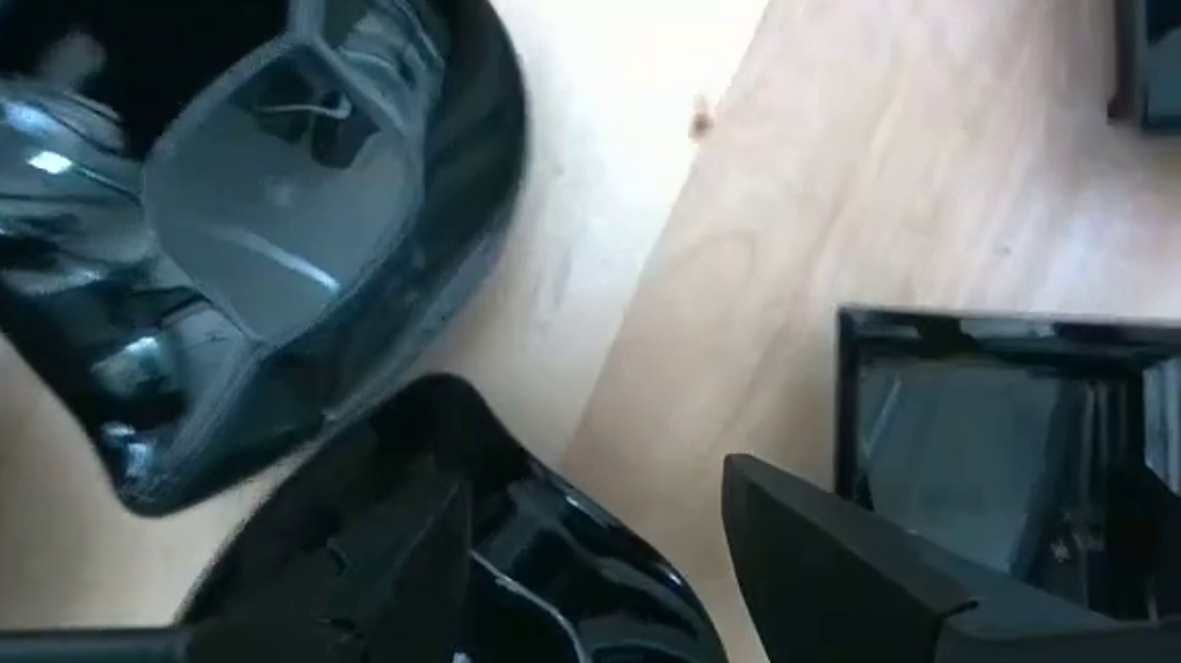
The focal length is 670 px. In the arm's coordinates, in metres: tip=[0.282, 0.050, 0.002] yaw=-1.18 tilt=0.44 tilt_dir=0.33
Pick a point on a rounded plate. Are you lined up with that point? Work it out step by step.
Rounded plate: at (576, 606)
Going straight down, the gripper lands at: (585, 476)
Error right in the picture ~ -0.003 m
Error up in the picture ~ -0.019 m
Picture right, in the arm's axes = (cos(yaw), sin(yaw)) = (cos(-1.18), sin(-1.18)) = (0.381, -0.925)
Picture up, in the arm's axes = (-sin(yaw), cos(yaw)) = (0.925, 0.381)
Move = error right * picture right + error up * picture up = -0.003 * (0.381, -0.925) + (-0.019) * (0.925, 0.381) = (-0.019, -0.004) m
New position = tip + move = (0.282, 0.050) + (-0.019, -0.004) = (0.263, 0.046) m
Length of the move = sqrt((-0.019)**2 + (-0.004)**2) = 0.019 m
Lined up (within 0.02 m)? 0.019 < 0.02, so yes
